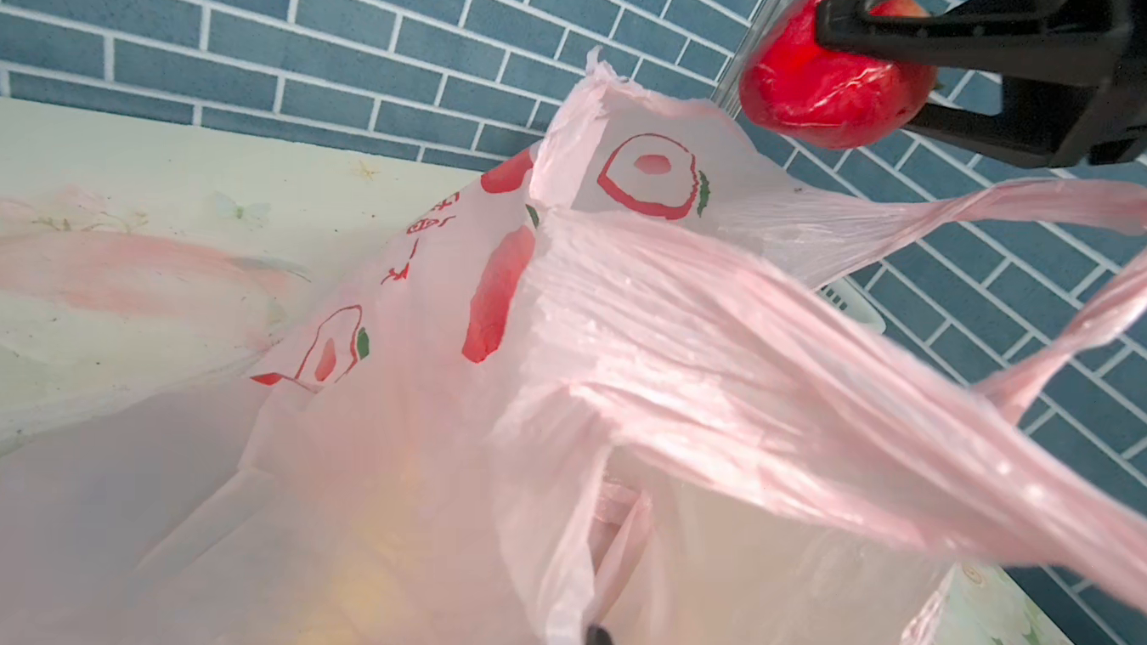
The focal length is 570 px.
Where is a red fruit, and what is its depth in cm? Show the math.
Position in the image: (837, 100)
Edge pixels: (783, 21), (879, 139)
Size in the image = sqrt((879 - 783)^2 + (139 - 21)^2) = 152 px
Physical size: about 5.1 cm
Distance from the camera = focal length * physical size / size in the image = 570 * 5.1 / 152 = 19.1 cm
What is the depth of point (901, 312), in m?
0.693
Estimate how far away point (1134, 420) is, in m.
0.538
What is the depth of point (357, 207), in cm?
51.4
